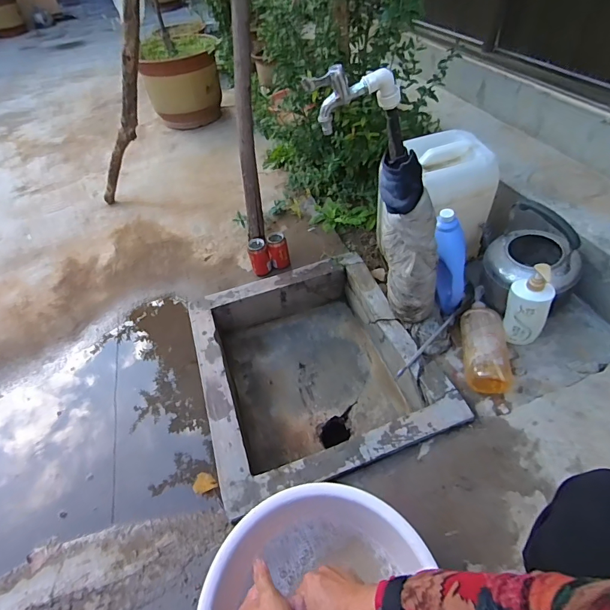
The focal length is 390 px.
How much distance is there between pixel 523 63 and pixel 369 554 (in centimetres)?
171.7

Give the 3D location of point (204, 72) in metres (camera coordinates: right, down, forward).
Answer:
(-0.552, -1.280, 2.133)

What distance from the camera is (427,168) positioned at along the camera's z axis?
1.087 metres

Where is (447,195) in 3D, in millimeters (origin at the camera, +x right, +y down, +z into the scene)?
(390, -300, 1064)

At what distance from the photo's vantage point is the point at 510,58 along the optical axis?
150.9cm

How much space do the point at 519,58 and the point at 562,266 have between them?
1.000m

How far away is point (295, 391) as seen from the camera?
1148 millimetres

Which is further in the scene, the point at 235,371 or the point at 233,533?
the point at 235,371

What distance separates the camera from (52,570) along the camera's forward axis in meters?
0.779

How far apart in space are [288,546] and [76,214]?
5.496 feet

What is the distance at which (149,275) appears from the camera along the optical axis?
1.413 meters

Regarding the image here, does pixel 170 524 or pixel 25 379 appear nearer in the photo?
pixel 170 524

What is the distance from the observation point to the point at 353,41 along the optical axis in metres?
1.581

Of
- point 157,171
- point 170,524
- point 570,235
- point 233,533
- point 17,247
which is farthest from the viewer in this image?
point 157,171

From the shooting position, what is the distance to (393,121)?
68.9cm

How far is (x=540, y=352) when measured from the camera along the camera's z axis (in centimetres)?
101.8

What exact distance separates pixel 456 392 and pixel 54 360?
115.0 centimetres

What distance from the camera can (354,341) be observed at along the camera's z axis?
126.6 cm

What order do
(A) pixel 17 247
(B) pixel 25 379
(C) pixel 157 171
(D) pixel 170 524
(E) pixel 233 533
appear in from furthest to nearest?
1. (C) pixel 157 171
2. (A) pixel 17 247
3. (B) pixel 25 379
4. (D) pixel 170 524
5. (E) pixel 233 533

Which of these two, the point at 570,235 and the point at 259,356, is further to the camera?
the point at 259,356

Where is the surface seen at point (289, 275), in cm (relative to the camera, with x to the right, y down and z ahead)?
(-5.3, -9.9, 129.0)

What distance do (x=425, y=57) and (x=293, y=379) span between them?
1713 millimetres

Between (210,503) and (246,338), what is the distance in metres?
0.555
